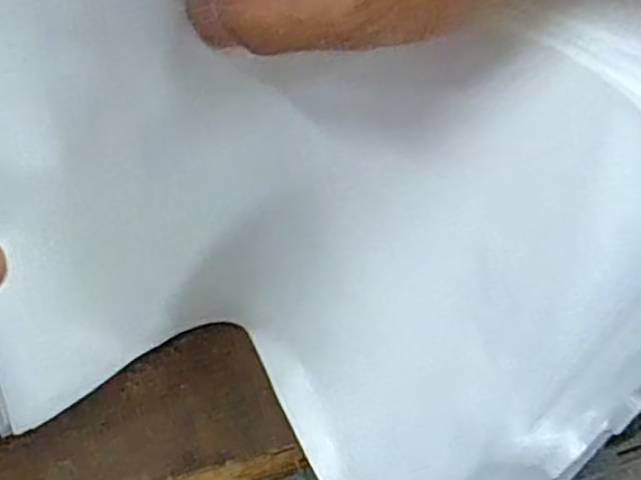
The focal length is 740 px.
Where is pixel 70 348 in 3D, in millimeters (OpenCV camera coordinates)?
(-96, 42, 276)

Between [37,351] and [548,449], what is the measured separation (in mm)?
177

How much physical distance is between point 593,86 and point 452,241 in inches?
2.52

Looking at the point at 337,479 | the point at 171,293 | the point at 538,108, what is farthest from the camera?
the point at 171,293

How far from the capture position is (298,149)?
0.26 metres

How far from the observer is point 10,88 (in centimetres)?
20.1

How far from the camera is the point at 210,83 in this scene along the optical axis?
0.24 meters

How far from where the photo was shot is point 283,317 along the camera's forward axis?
0.998ft

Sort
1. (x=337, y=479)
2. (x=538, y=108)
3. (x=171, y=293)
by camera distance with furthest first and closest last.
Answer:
(x=171, y=293) > (x=337, y=479) > (x=538, y=108)

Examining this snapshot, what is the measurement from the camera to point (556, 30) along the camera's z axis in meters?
0.20

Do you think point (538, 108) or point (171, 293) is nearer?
point (538, 108)

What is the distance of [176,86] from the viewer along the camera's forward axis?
23.4cm

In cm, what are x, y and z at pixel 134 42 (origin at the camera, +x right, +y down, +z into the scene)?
(-5.5, -5.8, 21.7)

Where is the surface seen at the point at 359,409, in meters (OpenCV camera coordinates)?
(0.013, 0.062, 0.270)

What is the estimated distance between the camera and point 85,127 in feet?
0.74

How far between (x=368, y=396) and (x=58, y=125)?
14.1 cm

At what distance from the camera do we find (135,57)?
0.724ft

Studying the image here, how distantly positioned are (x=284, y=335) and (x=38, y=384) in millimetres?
100

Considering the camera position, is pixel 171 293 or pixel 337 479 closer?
pixel 337 479

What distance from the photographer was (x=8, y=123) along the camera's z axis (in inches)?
8.13

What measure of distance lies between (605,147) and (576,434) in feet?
0.24

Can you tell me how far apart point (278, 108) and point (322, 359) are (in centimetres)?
10.2
